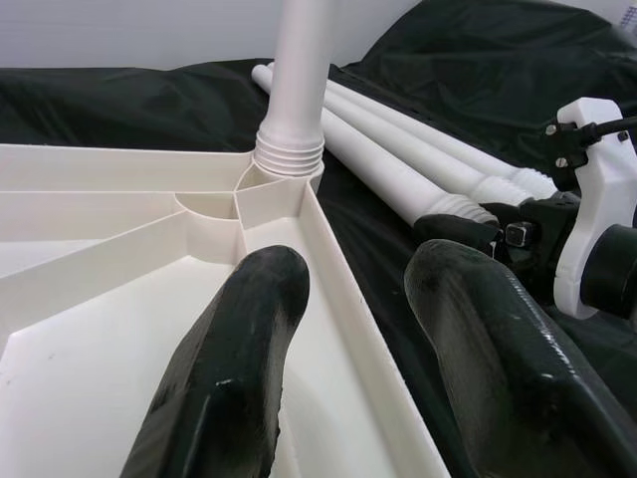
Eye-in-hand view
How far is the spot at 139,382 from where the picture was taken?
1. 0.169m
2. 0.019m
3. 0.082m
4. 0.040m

1

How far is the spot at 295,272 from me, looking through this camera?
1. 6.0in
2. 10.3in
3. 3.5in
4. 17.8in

3

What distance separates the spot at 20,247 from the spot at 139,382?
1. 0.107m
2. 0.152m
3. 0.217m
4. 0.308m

1

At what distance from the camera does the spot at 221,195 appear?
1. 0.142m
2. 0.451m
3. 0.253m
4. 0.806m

3

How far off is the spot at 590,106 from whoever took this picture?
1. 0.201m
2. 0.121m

1

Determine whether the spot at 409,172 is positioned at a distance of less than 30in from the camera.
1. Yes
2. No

1

